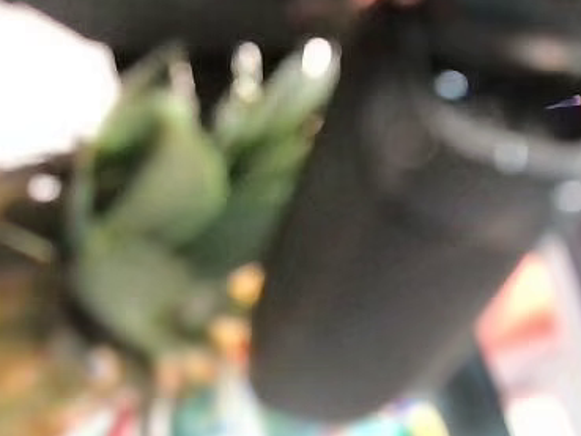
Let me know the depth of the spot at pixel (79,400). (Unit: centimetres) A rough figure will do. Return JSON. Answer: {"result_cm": 11}
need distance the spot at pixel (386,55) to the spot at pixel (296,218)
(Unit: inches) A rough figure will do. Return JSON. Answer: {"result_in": 1}
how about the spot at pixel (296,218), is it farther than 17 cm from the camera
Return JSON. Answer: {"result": false}
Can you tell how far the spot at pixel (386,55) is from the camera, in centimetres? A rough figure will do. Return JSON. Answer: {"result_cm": 5}
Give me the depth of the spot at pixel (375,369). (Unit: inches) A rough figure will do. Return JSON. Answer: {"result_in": 3}
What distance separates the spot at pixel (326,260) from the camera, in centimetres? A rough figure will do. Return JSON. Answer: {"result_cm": 7}
